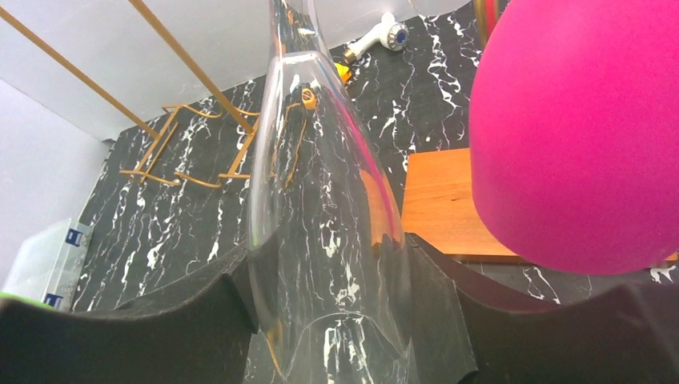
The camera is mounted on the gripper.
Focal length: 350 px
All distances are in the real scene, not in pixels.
How far is the spot at [186, 307] away from the spot at [549, 292]? A rough figure will do. ~12 in
How far is the spot at [548, 180] located from the spot at [16, 107]? A rough figure will do. ~38 in
What's the distance from my viewpoint to the spot at [548, 180]? A rough figure will do. ~4 in
I'd like to know the distance between the spot at [662, 28] and the spot at [584, 200]. A rough figure will do. ~2 in
Depth reading at the spot at [595, 70]? A rough figure will do. ~4 in
What's the camera depth reading for the spot at [186, 307]? A rough figure will do. ~3 in
How far back from the lens is the spot at [549, 292]? A rough figure will do. ~11 in
